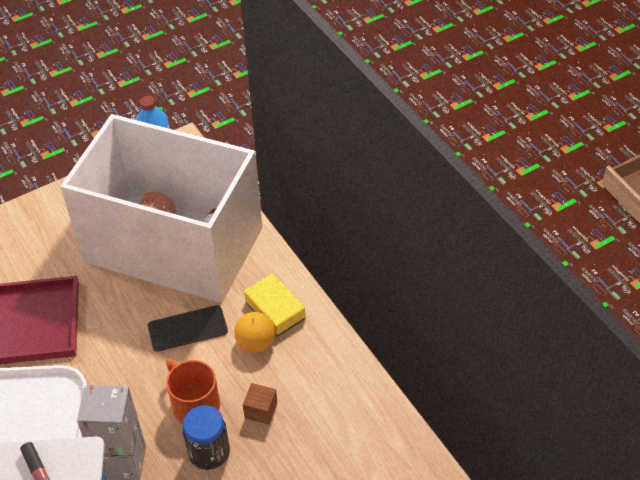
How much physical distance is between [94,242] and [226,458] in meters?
0.511

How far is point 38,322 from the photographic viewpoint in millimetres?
2110

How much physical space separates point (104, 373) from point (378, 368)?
0.498m

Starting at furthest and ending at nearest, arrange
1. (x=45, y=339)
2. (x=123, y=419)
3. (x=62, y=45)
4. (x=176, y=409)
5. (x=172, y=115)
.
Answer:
1. (x=62, y=45)
2. (x=172, y=115)
3. (x=45, y=339)
4. (x=176, y=409)
5. (x=123, y=419)

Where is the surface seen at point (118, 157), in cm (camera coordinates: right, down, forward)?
(-39.9, -16.3, 221.5)

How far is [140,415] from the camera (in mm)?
1977

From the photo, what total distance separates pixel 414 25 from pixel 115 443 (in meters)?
2.536

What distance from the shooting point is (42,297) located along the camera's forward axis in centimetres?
214.8

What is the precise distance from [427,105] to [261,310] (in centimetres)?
181.0

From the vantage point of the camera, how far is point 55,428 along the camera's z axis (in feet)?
6.435

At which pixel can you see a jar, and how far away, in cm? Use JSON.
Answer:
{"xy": [206, 437], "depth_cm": 183.1}

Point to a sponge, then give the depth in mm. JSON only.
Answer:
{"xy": [275, 303], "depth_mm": 2081}

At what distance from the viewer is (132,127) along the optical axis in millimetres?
2149

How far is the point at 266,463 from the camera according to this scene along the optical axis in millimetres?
1910

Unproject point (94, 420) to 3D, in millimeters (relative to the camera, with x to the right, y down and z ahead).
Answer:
(-352, 282, 1750)

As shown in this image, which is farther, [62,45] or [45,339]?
[62,45]

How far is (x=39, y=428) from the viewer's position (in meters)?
1.962

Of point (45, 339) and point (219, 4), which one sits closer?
point (45, 339)

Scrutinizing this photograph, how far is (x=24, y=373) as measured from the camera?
2034 millimetres
